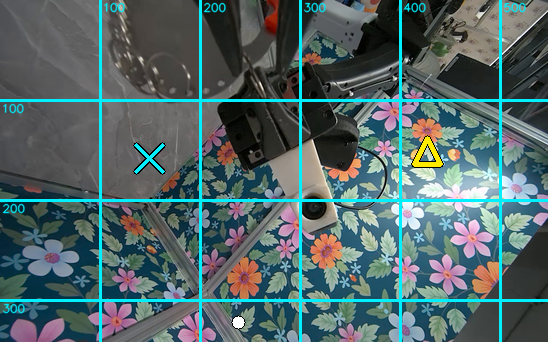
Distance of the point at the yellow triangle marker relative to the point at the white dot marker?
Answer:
81.3 centimeters
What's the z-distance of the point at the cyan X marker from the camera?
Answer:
62.5 centimeters
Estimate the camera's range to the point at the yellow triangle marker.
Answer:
63.9 centimeters
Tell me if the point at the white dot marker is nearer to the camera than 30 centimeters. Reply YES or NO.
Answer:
NO
